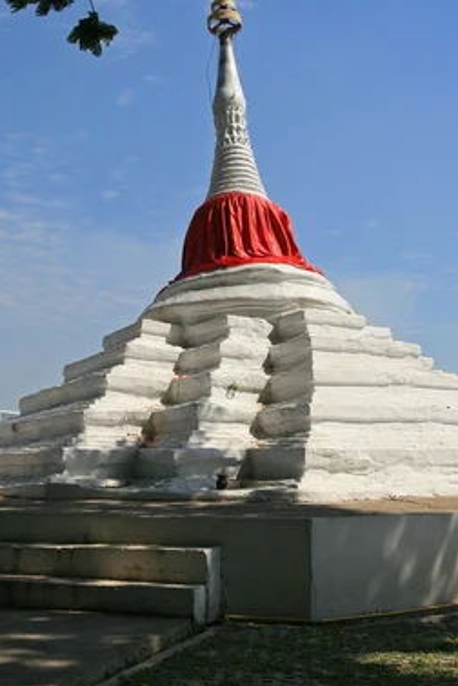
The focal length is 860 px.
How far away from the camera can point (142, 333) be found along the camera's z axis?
15956 millimetres

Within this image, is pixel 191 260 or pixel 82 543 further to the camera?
pixel 191 260

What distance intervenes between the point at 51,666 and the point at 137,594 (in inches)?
63.8

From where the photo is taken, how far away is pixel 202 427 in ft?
41.5

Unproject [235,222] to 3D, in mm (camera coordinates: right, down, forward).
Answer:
(141, -2676, 18801)

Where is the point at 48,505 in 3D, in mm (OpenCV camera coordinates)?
(-2061, 1842, 10026)

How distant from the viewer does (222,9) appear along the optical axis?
72.5 ft

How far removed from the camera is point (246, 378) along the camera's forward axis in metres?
13.8

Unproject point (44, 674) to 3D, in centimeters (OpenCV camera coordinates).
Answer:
(-98, 175, 476)

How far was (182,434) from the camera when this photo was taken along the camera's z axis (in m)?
12.8

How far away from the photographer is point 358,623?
21.9ft

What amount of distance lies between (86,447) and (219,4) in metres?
14.3

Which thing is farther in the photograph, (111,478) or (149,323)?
(149,323)

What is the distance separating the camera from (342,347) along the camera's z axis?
14.5 metres

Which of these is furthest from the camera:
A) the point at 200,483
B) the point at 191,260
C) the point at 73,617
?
the point at 191,260

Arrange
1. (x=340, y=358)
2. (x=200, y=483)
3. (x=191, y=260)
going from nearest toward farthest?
1. (x=200, y=483)
2. (x=340, y=358)
3. (x=191, y=260)

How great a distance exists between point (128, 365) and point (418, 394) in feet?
16.2

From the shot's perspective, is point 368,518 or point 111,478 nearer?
point 368,518

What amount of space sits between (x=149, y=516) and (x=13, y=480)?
6.61m

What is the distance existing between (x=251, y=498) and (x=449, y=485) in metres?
3.14

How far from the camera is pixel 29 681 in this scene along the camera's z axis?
4611mm

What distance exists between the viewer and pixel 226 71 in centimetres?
2149

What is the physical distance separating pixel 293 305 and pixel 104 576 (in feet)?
32.5
